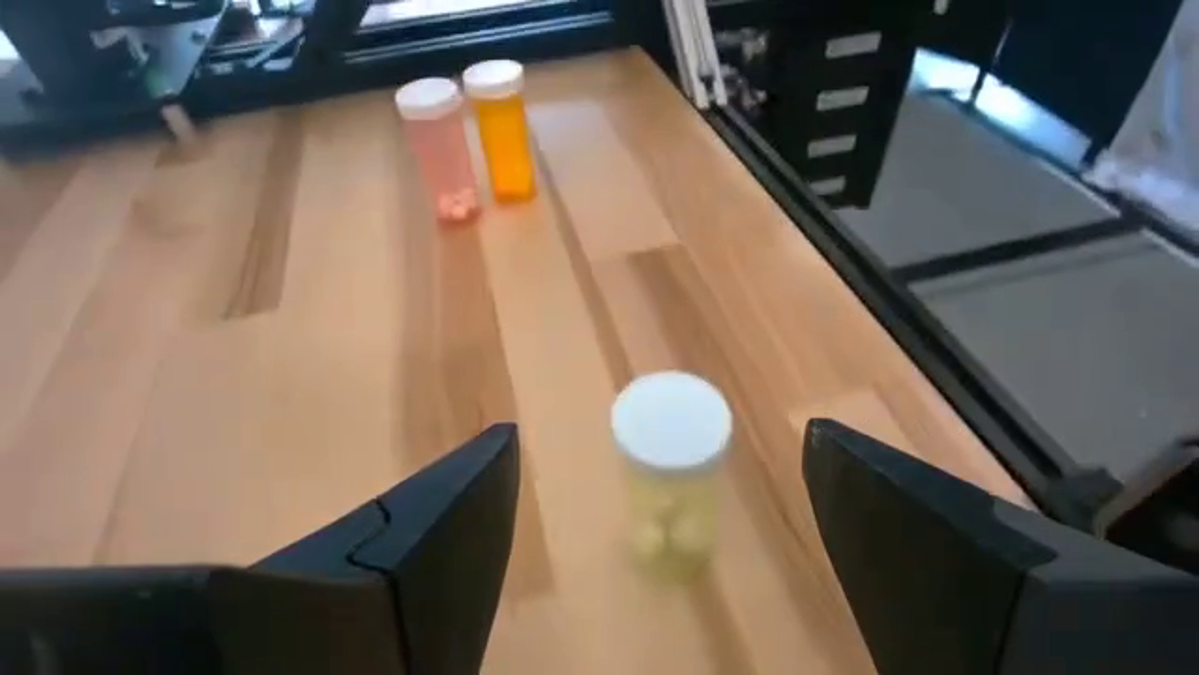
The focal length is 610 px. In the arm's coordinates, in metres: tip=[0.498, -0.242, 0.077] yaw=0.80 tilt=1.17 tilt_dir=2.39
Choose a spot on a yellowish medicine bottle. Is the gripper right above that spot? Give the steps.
Yellowish medicine bottle: at (669, 467)
Going straight down, the gripper lands at: (658, 614)
Gap right in the image ≈ 0.001 m
Gap up in the image ≈ 0.006 m
Image right, in the arm's axes = (cos(yaw), sin(yaw)) = (cos(0.80), sin(0.80)) = (0.697, 0.717)
Image up, in the arm's axes = (-sin(yaw), cos(yaw)) = (-0.717, 0.697)
Move = gap right · image right + gap up · image up = 0.001 · (0.697, 0.717) + 0.006 · (-0.717, 0.697) = (-0.004, 0.005) m
Target = tip + move = (0.498, -0.242) + (-0.004, 0.005) = (0.494, -0.237) m
Length of the move = √((-0.004)² + 0.005²) = 0.006 m
Lined up (within 0.02 m)? 0.006 < 0.02, so yes
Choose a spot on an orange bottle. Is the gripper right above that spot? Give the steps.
Orange bottle: at (499, 130)
Going straight down, the gripper lands at: (658, 614)
Gap right in the image ≈ -0.060 m
Gap up in the image ≈ 0.201 m
Image right, in the arm's axes = (cos(yaw), sin(yaw)) = (cos(0.80), sin(0.80)) = (0.697, 0.717)
Image up, in the arm's axes = (-sin(yaw), cos(yaw)) = (-0.717, 0.697)
Move = gap right · image right + gap up · image up = -0.060 · (0.697, 0.717) + 0.201 · (-0.717, 0.697) = (-0.186, 0.097) m
Target = tip + move = (0.498, -0.242) + (-0.186, 0.097) = (0.312, -0.145) m
Length of the move = √((-0.186)² + 0.097²) = 0.210 m
Lined up (within 0.02 m)? 0.210 ≥ 0.02, so no
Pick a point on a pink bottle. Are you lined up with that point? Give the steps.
Pink bottle: at (435, 152)
Going straight down, the gripper lands at: (658, 614)
Gap right in the image ≈ -0.088 m
Gap up in the image ≈ 0.190 m
Image right, in the arm's axes = (cos(yaw), sin(yaw)) = (cos(0.80), sin(0.80)) = (0.697, 0.717)
Image up, in the arm's axes = (-sin(yaw), cos(yaw)) = (-0.717, 0.697)
Move = gap right · image right + gap up · image up = -0.088 · (0.697, 0.717) + 0.190 · (-0.717, 0.697) = (-0.198, 0.069) m
Target = tip + move = (0.498, -0.242) + (-0.198, 0.069) = (0.300, -0.173) m
Length of the move = √((-0.198)² + 0.069²) = 0.210 m
Lined up (within 0.02 m)? 0.210 ≥ 0.02, so no
